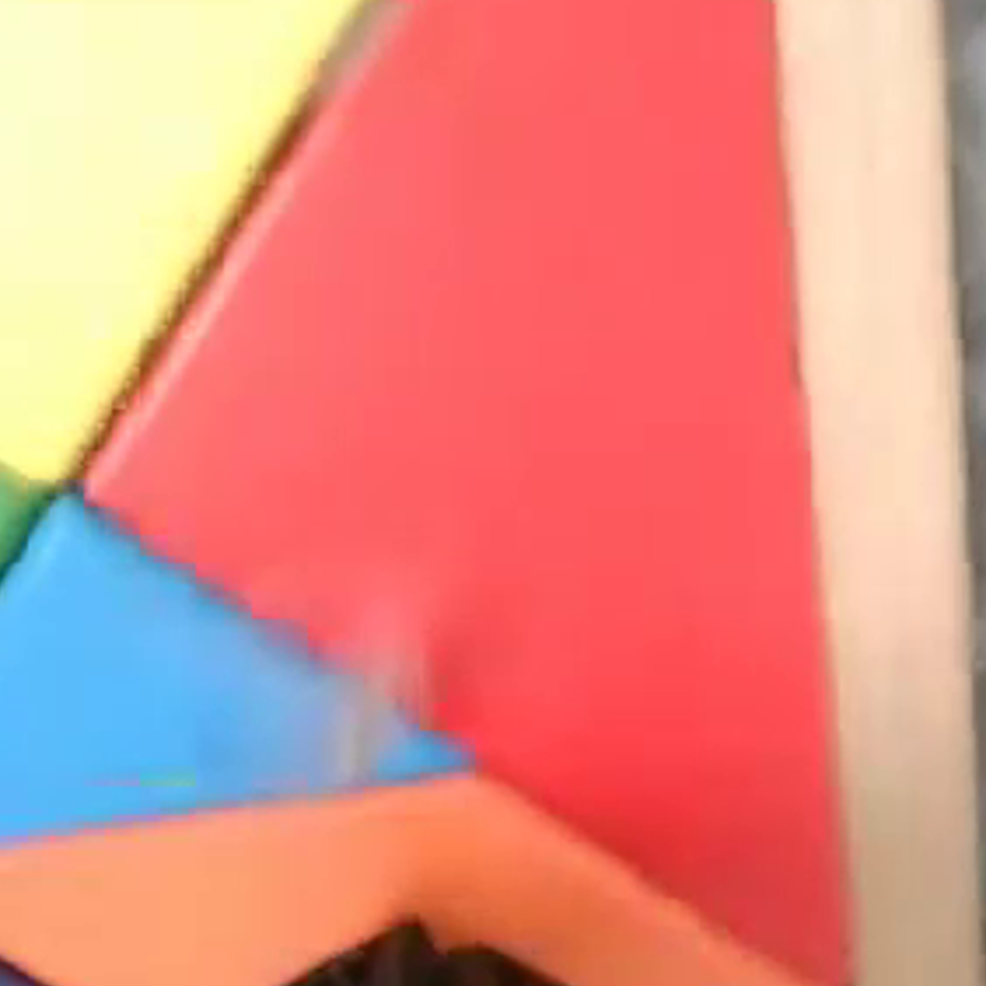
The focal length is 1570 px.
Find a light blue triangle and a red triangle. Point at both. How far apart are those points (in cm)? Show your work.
Light blue triangle: at (106, 694), depth ≈ 11.9 cm
Red triangle: at (466, 424), depth ≈ 11.0 cm
Difference across the image ≈ 3.3 cm
Depth difference = 11.9 - 11.0 = 0.9 cm
Straight-line distance = √(difference across the image² + depth difference²) = √(3.3² + 0.9²) = 3.4 cm
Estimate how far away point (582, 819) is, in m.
0.124
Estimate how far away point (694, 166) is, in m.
0.103
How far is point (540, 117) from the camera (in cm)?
10.2
